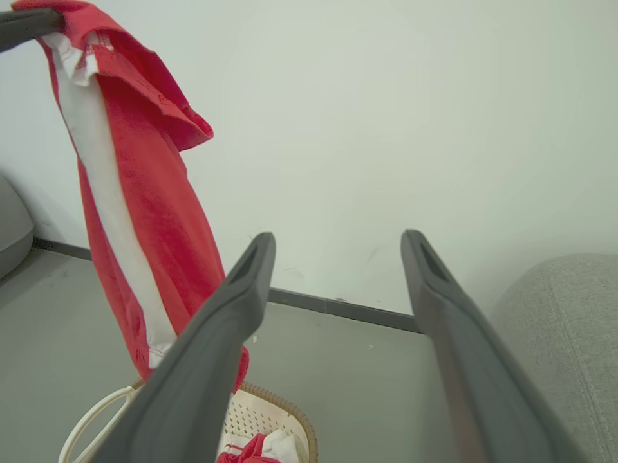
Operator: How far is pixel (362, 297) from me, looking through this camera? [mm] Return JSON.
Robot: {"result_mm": 679}
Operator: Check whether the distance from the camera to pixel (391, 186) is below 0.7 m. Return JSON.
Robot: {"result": true}
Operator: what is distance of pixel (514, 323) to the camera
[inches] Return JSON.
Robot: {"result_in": 14}
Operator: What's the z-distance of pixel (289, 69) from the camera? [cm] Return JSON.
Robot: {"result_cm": 47}
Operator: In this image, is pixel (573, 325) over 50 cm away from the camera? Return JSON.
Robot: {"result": false}
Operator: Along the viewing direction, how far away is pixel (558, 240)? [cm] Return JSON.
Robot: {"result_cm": 46}
